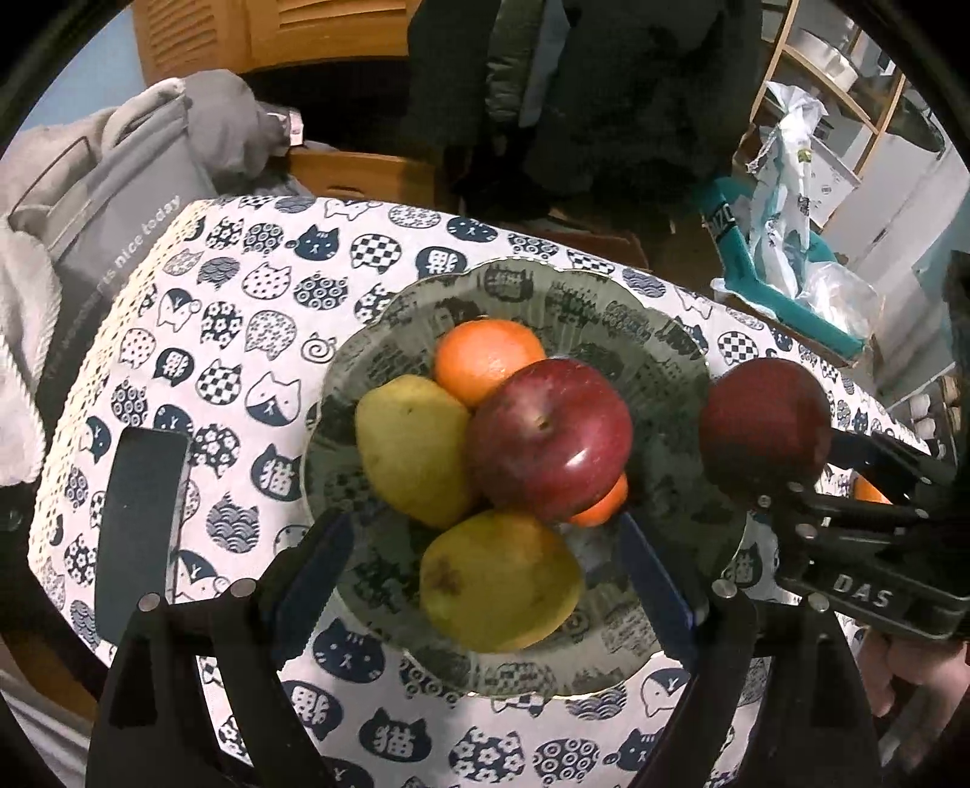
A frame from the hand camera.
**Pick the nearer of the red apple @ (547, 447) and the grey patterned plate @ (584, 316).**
The red apple @ (547, 447) and the grey patterned plate @ (584, 316) differ in depth, and the closer of them is the red apple.

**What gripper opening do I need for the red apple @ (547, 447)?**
The red apple @ (547, 447) has a width of 69 millimeters.

